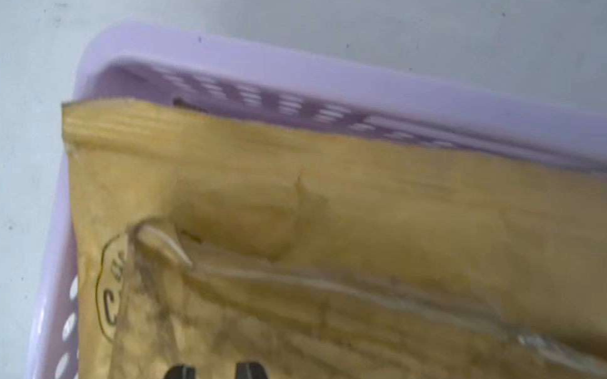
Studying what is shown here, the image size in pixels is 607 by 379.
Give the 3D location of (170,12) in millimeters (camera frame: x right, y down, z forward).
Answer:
(-66, -82, 195)

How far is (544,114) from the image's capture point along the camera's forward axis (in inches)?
5.13

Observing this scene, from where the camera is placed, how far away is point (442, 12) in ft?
0.669

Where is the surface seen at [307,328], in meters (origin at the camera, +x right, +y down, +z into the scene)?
(0.000, 0.034, 0.117)

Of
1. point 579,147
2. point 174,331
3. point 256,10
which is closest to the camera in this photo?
point 174,331

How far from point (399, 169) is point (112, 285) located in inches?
3.41

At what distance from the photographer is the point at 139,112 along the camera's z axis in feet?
0.378

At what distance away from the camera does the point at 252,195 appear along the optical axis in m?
0.121

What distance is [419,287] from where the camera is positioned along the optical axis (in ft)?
0.417

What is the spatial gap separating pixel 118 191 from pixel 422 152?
0.286 ft

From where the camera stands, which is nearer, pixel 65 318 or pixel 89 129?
pixel 89 129

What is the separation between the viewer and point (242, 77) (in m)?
0.125

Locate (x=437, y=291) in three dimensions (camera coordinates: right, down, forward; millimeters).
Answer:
(35, 25, 128)

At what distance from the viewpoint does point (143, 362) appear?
111mm

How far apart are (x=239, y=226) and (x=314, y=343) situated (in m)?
0.034

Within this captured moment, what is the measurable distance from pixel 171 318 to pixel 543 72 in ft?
0.624

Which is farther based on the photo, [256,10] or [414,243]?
[256,10]

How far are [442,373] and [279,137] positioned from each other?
0.071 meters

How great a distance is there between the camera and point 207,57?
0.123m

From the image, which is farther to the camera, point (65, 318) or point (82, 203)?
point (65, 318)

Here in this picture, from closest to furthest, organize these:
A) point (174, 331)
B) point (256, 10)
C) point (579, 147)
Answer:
point (174, 331) < point (579, 147) < point (256, 10)

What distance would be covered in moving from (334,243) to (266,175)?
2.6 cm

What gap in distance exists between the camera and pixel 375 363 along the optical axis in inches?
4.70
